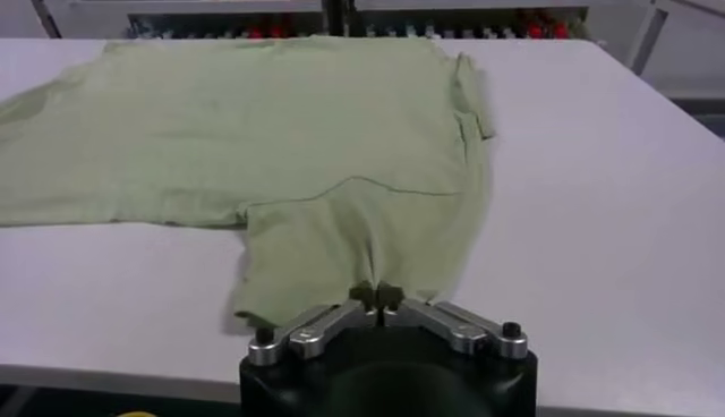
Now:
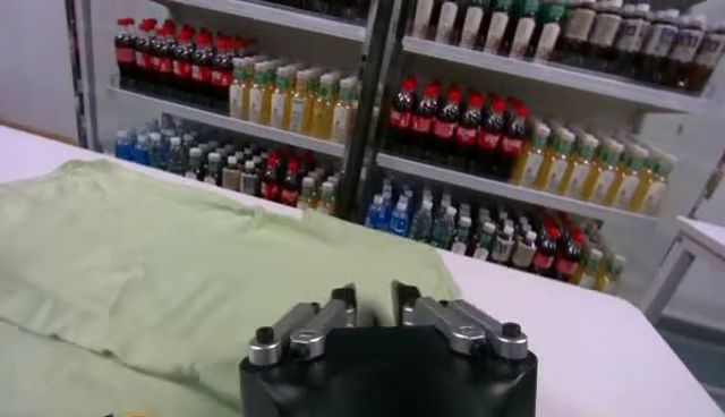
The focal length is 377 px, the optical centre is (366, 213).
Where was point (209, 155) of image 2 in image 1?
hidden
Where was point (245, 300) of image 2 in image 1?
[292, 92]
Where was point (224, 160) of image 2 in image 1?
hidden
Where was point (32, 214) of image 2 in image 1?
[110, 80]
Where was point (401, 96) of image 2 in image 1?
out of view
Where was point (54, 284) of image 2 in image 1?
[161, 107]
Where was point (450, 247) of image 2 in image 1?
hidden
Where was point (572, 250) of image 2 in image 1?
hidden
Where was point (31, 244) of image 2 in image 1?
[126, 93]
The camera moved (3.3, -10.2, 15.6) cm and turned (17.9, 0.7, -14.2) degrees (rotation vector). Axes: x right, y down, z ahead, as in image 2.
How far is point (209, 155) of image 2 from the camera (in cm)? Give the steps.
Match in image 1: hidden, so can't triangulate
Depth ≈ 134.6 cm
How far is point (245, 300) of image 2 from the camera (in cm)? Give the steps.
Match in image 1: (292, 92)
Lens distortion: small
Without the rotation = (292, 92) rotated by (-17.9, -0.7, 14.2) degrees = (308, 198)
Shift in y = 198 − 300 = -102 px
Pixels from centre = 198 − 213 = -15 px
Depth = (focal length × move down − pixels from centre × move ahead) / shift = (377 × (-10.2) − (-15) × 15.6) / (-102) = (-3845.4 − (-234)) / (-102) = -3611.4 / (-102) = 35.4 cm
